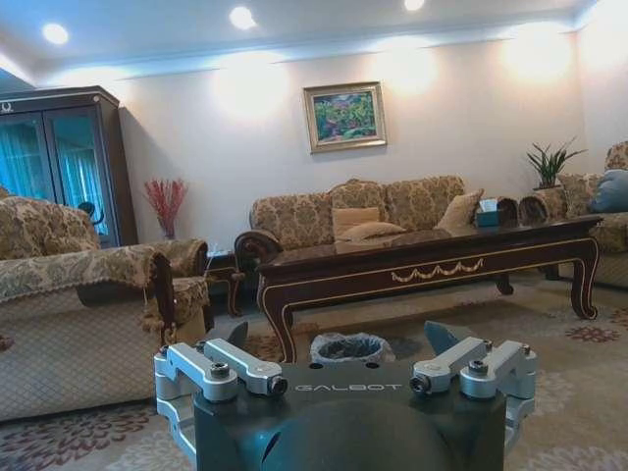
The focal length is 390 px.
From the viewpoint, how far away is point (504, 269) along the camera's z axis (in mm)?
1871

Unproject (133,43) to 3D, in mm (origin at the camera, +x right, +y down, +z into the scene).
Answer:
(-1687, -1830, 3550)

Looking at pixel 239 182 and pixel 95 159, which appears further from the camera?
pixel 239 182

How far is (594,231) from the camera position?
2.320 meters

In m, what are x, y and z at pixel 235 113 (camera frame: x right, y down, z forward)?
(-0.793, -1.267, 3.827)

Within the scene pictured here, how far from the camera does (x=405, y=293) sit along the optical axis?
2.999 m

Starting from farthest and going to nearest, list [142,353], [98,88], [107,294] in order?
[98,88] → [142,353] → [107,294]

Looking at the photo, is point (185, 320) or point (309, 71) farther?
point (309, 71)

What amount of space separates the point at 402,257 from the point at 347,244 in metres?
0.522

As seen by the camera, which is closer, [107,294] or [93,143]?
[107,294]

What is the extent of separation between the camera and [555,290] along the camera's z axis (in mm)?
2543

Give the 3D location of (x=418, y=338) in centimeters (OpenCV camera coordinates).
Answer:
(53.5, 50.7, 201.3)

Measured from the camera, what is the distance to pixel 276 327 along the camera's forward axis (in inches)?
69.96

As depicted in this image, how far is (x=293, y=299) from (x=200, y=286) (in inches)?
24.17

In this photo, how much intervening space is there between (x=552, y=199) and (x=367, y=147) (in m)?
1.787

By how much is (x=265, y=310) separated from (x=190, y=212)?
2.338 meters

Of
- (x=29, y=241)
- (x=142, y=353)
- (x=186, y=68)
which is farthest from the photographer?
(x=186, y=68)

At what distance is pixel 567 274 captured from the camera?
2648 mm

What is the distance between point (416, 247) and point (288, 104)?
2607 mm

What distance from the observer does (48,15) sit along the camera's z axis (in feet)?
9.856

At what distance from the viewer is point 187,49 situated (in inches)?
147.98

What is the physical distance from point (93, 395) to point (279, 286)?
0.866m

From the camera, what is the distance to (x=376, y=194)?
369.6 cm
